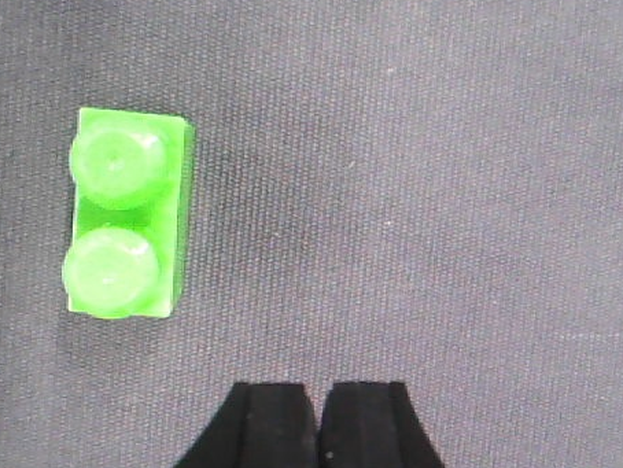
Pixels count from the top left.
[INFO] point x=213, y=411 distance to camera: 24.6 centimeters
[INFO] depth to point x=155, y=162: 19.5 centimeters
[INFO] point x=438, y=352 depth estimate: 25.1 centimeters
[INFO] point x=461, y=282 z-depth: 24.9 centimeters
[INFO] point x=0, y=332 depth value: 23.8 centimeters
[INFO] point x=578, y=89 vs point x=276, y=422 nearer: point x=276, y=422
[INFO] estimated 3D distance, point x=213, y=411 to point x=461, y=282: 10.2 centimeters
